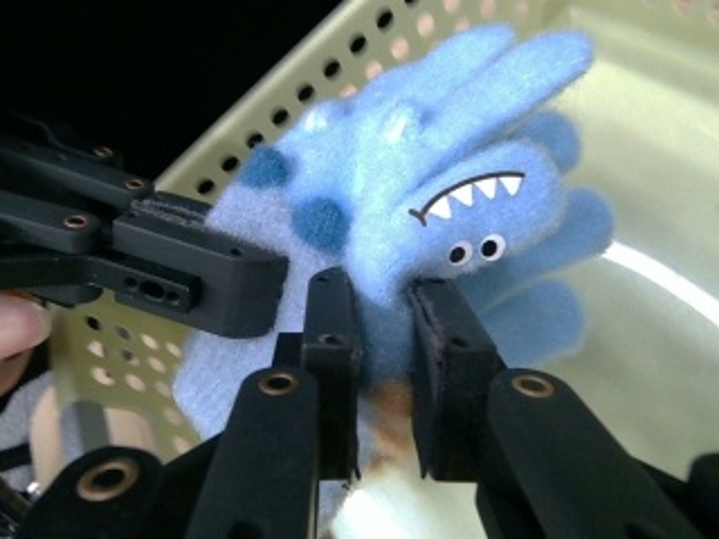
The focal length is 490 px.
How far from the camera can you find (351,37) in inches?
8.04

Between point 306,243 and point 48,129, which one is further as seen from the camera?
point 48,129

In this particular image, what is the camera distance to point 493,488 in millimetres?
65

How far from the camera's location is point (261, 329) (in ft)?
0.39

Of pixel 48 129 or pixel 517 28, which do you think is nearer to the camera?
pixel 48 129

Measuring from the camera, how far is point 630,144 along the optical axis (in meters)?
0.21

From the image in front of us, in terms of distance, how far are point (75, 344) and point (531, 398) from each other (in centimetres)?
18.4

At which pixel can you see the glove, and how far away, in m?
(414, 192), 0.097 m

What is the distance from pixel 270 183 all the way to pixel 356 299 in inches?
1.73

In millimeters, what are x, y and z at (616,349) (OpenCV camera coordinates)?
(92, 29, 181)

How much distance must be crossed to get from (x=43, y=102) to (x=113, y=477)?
0.878ft

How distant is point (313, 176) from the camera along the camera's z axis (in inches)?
4.42

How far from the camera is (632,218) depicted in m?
0.20

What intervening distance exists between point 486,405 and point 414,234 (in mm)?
37

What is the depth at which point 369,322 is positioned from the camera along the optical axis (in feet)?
0.30

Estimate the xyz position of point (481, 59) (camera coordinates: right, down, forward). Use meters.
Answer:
(0.027, -0.046, 0.110)

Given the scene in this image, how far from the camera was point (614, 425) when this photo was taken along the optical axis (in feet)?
0.56

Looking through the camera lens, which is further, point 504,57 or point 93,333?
point 93,333
